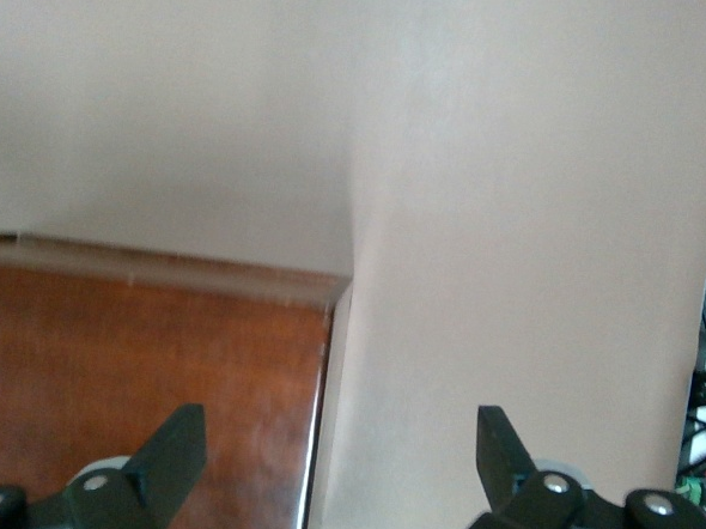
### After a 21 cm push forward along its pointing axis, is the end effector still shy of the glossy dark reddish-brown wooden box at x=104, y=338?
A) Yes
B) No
B)

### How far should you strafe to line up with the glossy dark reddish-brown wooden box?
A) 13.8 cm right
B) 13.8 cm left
B)

